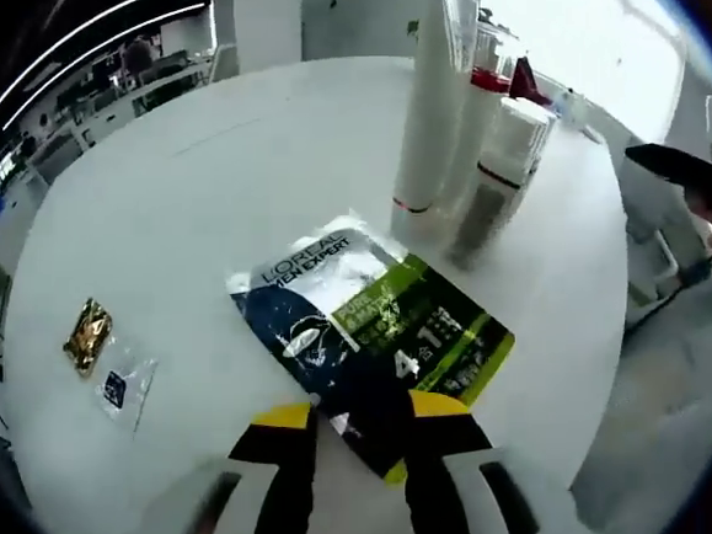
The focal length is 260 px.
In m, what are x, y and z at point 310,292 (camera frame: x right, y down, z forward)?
(-0.029, 0.016, 0.163)

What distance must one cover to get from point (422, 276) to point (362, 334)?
2.32 inches

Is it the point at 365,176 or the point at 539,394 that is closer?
the point at 539,394

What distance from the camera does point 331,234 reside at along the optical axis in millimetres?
196

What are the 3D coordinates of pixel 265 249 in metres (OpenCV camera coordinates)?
(-0.069, -0.014, 0.188)

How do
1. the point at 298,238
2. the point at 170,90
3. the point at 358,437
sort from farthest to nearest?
1. the point at 170,90
2. the point at 298,238
3. the point at 358,437

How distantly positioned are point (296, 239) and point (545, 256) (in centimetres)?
22.5

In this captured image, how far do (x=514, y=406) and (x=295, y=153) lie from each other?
1.043ft

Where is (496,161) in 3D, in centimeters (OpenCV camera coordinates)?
(7.3, -5.5, 11.3)

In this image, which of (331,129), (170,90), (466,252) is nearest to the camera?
(466,252)

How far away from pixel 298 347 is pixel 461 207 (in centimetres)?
12.9

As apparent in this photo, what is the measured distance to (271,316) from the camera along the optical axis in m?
0.15

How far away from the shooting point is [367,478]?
101 millimetres

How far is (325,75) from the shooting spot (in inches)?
23.02

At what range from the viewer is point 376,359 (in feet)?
0.46

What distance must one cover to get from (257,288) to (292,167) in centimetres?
15.2

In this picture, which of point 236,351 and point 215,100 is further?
point 215,100

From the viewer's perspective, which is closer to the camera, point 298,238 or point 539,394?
point 539,394

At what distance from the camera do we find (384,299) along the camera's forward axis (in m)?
0.16

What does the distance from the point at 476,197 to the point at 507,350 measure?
0.10 m

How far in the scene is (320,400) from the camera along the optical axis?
0.12 meters

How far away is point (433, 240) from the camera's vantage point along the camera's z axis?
184 mm

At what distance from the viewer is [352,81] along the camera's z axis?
532 millimetres
